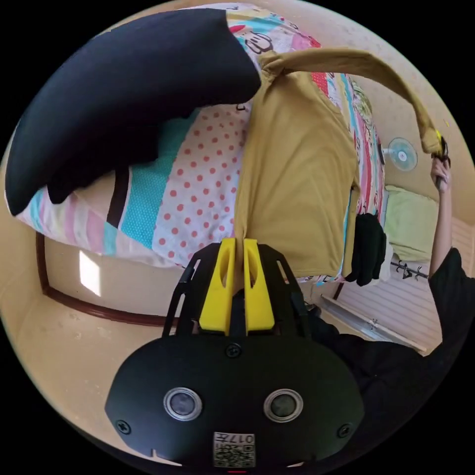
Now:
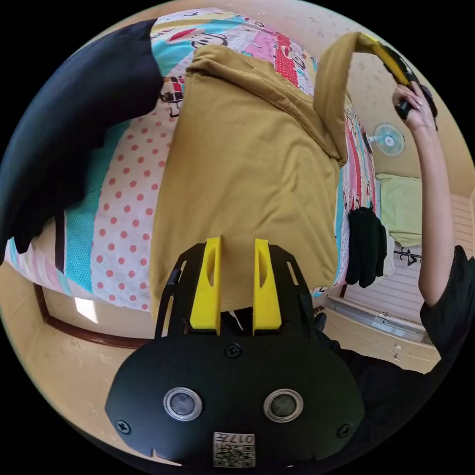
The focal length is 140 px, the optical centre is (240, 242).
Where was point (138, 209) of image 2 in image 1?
[209, 180]
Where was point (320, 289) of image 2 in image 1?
[324, 278]
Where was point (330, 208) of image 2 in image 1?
[343, 208]
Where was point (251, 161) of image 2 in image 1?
[293, 160]
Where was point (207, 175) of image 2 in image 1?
[263, 165]
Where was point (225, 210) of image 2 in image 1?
[273, 195]
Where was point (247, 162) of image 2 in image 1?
[291, 160]
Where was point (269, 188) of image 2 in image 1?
[303, 184]
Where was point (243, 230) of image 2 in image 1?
[282, 213]
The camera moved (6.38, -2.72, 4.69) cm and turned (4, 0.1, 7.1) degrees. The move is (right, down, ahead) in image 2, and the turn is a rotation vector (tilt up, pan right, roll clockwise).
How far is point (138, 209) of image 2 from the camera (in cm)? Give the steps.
Same point in image 1: (209, 180)
Lens distortion: too large to triangulate
Depth by eye ≈ 12.8 cm
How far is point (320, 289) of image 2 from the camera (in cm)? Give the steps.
Same point in image 1: (324, 278)
Lens distortion: too large to triangulate
Depth by eye ≈ 38.3 cm
